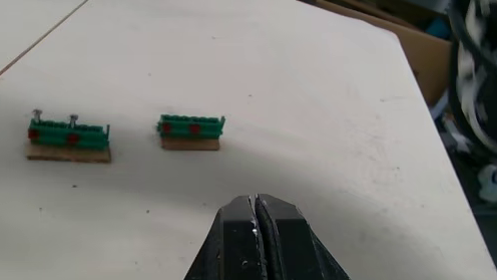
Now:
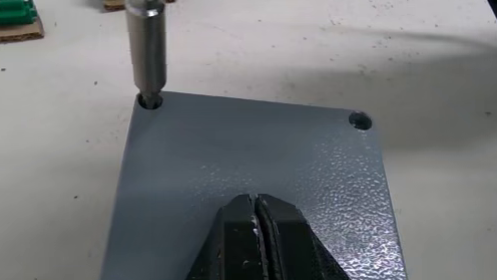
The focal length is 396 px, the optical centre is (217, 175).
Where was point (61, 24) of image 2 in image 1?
[125, 155]
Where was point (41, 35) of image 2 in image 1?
[108, 161]
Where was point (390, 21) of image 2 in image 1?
[386, 196]
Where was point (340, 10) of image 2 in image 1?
[347, 180]
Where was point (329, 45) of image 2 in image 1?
[337, 210]
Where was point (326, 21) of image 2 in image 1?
[336, 188]
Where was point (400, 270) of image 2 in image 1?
out of view
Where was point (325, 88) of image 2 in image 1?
[332, 247]
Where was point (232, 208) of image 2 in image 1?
on the gripper
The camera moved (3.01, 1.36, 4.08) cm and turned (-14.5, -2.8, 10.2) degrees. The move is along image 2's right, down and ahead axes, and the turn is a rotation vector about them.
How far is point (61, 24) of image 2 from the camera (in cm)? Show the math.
In image 1: (125, 155)
Lens distortion: small
Corrected for the turn = (125, 155) rotated by (14.5, 2.8, -10.2) degrees = (131, 68)
Disparity in x = 131 − 61 = 70 px
Pixels from centre = 131 − 217 = -86 px
Depth = (focal length × move right − pixels from centre × move ahead) ÷ disparity = (396 × 3.01 − (-86) × 4.08) ÷ 70 = (1191.96 − (-350.88)) ÷ 70 = 1542.84 ÷ 70 = 22.0 cm
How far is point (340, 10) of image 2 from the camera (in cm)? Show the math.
In image 1: (347, 180)
Lens distortion: small
Corrected for the turn = (347, 180) rotated by (14.5, 2.8, -10.2) degrees = (364, 51)
Disparity in y = 51 − 10 = 41 px
Pixels from centre = 51 − 175 = -124 px
Depth = (focal length × move down − pixels from centre × move ahead) ÷ disparity = (396 × 1.36 − (-124) × 4.08) ÷ 41 = (538.56 − (-505.92)) ÷ 41 = 1044.48 ÷ 41 = 25.5 cm
